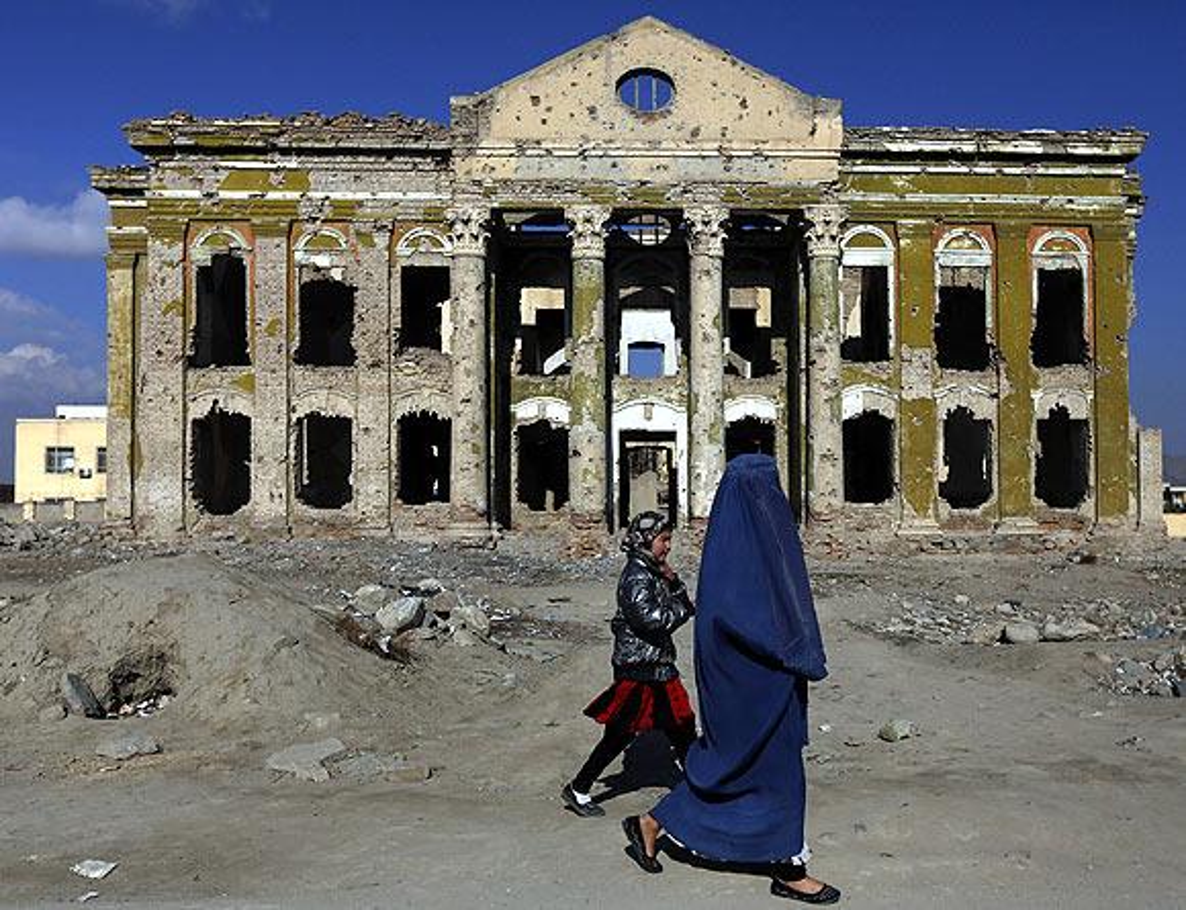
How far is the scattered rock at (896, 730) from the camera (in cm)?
810.9
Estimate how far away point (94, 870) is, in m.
5.438
